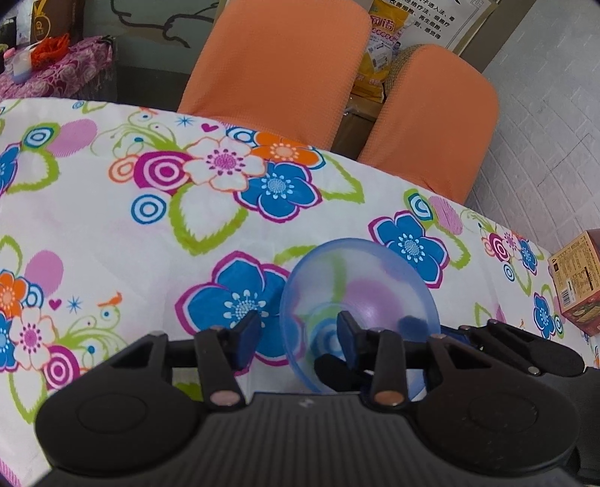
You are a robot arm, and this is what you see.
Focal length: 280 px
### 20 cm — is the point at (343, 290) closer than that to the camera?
yes

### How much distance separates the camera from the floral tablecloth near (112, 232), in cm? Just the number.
15.6

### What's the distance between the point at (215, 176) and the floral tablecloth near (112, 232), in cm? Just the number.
9.4

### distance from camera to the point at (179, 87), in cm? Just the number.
104.5

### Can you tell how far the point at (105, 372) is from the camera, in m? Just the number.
0.057

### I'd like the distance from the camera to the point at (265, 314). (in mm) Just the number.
171

